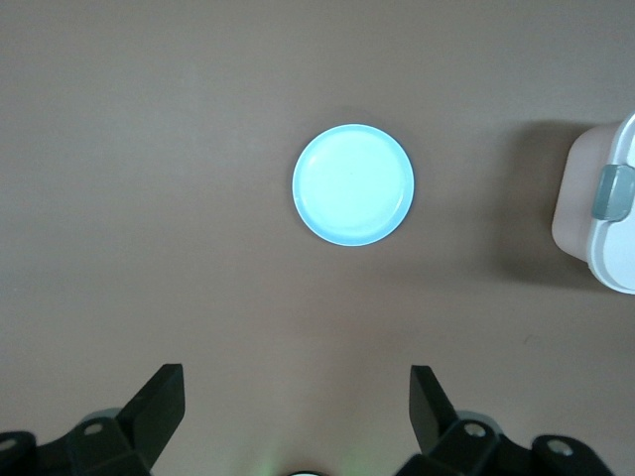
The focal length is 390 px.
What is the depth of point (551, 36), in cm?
55.8
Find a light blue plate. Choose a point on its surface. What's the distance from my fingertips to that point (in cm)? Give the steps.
Where the fingertips would meet: pixel (296, 387), depth ≈ 16.4 cm
Light blue plate: pixel (353, 180), depth ≈ 60.4 cm
Forward = object depth - fingertip depth = 60.4 - 16.4 = 44.0 cm
Right of the fingertips ≈ 6.2 cm
Down from the fingertips ≈ -15.8 cm
Distance = √(forward² + right² + down²) = √(44.0² + 6.2² + (-15.8)²) = 47.2 cm
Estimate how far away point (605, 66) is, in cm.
56.3
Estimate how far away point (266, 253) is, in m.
0.64
